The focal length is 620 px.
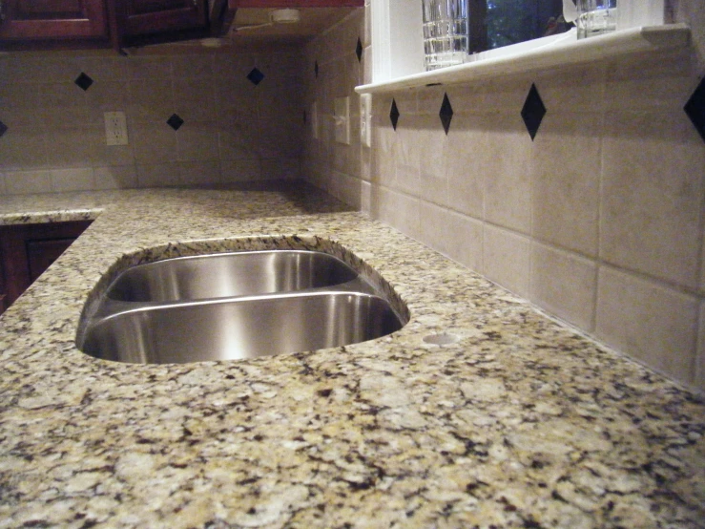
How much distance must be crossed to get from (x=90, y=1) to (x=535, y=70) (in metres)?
1.81

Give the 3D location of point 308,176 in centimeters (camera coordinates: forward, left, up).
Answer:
(250, 18, 36)

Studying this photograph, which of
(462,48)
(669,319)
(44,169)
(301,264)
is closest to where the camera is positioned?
(669,319)

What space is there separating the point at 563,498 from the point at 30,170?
2508mm

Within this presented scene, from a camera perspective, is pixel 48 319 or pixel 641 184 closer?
pixel 641 184

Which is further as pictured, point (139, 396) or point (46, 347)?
point (46, 347)

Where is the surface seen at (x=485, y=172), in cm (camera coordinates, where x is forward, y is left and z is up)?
(97, -21, 14)

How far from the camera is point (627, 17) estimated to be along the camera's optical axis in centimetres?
59

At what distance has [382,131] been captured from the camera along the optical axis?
1.46m

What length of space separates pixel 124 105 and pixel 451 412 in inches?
90.7

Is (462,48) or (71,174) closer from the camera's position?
(462,48)

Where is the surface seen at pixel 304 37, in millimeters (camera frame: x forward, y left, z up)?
(2150, 165, 786)

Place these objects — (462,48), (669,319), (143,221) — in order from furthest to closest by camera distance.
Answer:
1. (143,221)
2. (462,48)
3. (669,319)

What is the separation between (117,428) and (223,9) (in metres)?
1.25

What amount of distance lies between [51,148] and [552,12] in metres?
2.07

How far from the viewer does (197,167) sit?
2598mm

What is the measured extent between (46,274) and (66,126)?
60.2 inches

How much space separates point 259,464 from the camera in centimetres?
49

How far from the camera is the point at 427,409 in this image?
576 mm

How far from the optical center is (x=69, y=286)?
1.06 m

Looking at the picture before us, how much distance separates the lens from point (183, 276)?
1416 millimetres

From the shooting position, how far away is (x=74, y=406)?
1.98 ft

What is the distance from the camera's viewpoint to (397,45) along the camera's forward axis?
137 cm
